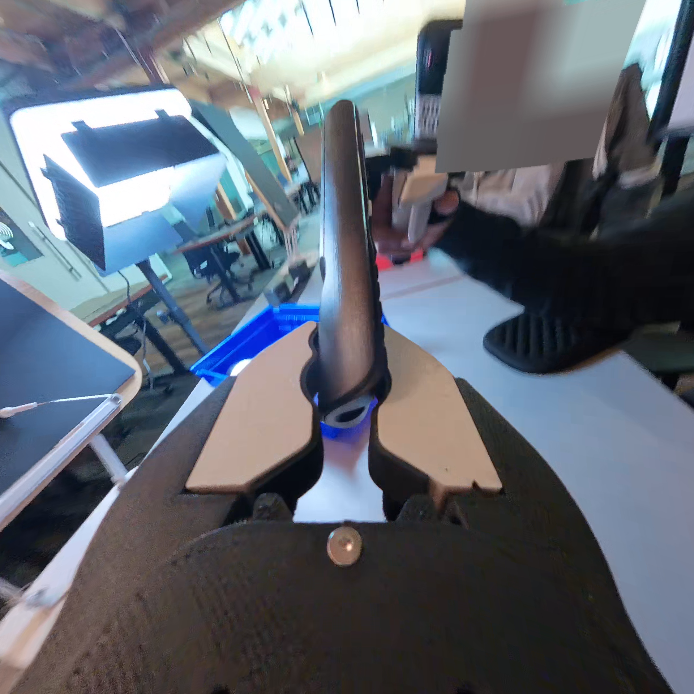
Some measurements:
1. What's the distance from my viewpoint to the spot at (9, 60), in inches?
140.0 inches
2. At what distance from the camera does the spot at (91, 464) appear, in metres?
1.770 metres
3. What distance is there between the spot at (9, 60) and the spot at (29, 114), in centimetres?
595.2 centimetres
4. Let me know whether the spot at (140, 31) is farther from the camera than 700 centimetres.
No
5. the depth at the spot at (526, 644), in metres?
0.040 metres
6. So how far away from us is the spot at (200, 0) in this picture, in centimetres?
364.9 centimetres
